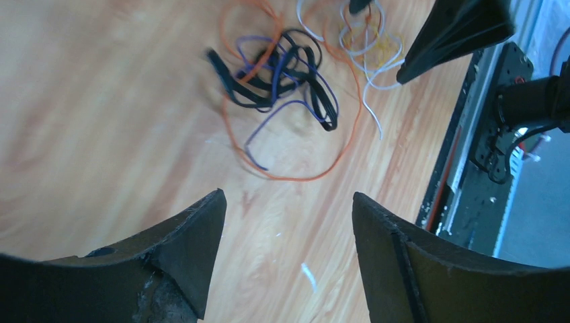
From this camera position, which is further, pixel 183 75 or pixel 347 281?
pixel 347 281

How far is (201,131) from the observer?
9.59 inches

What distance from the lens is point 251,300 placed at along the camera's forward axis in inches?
10.25

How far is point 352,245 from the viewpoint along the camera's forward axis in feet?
1.01

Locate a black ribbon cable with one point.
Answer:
(282, 78)

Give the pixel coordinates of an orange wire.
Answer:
(317, 177)

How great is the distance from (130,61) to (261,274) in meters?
0.21

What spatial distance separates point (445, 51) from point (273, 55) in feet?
0.46

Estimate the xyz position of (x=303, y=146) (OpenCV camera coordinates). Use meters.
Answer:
(0.013, -0.017, 0.285)

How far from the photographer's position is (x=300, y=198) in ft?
0.93

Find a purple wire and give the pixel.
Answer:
(294, 101)

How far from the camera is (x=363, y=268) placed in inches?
4.91

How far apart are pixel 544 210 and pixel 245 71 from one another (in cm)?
52.3

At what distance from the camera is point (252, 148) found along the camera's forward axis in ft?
0.86

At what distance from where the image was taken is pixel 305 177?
0.28 m

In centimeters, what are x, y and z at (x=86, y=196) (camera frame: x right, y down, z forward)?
(-14.8, 2.3, 20.8)

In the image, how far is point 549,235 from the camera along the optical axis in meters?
0.47

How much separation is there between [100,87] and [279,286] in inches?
8.81

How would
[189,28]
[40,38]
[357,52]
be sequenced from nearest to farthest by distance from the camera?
[40,38] < [189,28] < [357,52]

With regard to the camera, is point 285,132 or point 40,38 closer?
point 40,38
